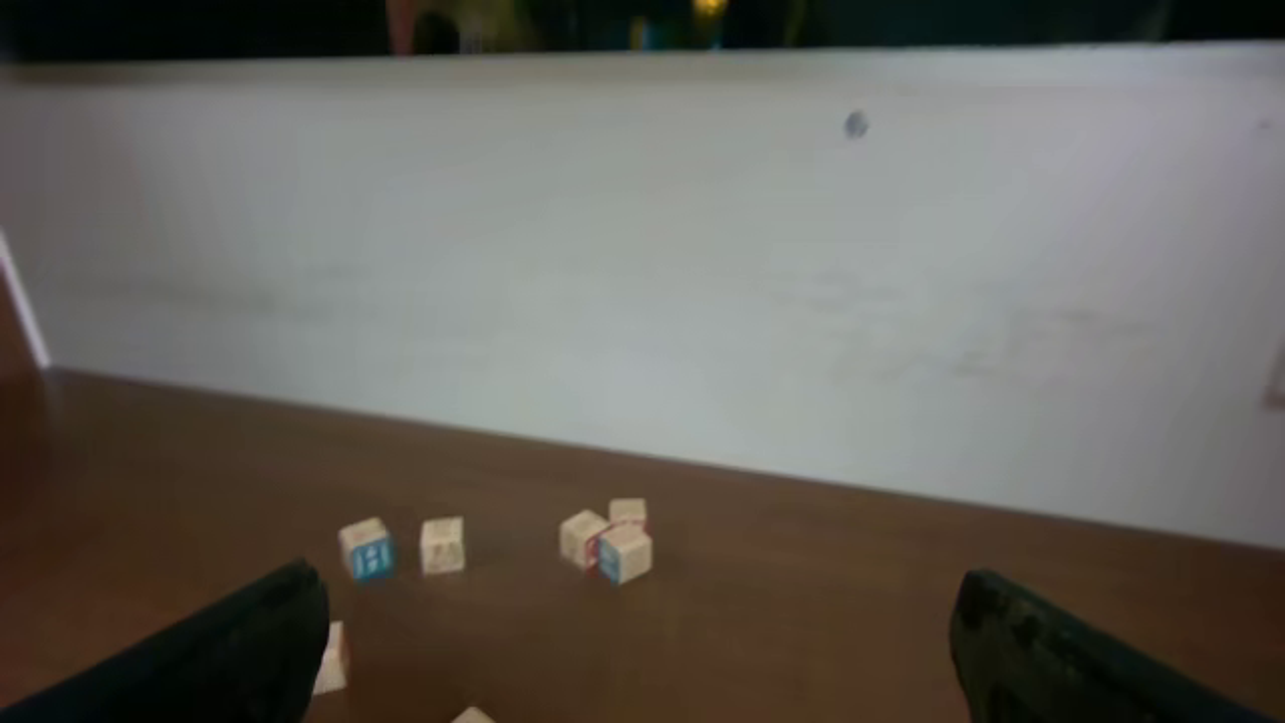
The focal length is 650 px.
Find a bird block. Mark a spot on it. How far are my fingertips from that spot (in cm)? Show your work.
Where the fingertips would meet: at (635, 598), depth ≈ 9.5 cm
Bird block: at (444, 531), depth ≈ 51.0 cm
Forward = object depth - fingertip depth = 51.0 - 9.5 = 41.5 cm
Right of the fingertips ≈ -15.1 cm
Down from the fingertips ≈ 10.0 cm
Distance = sqrt(forward^2 + right^2 + down^2) = sqrt(41.5^2 + (-15.1)^2 + 10.0^2) = 45.3 cm
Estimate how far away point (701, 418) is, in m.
0.661
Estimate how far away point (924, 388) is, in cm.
58.7
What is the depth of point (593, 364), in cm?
67.4
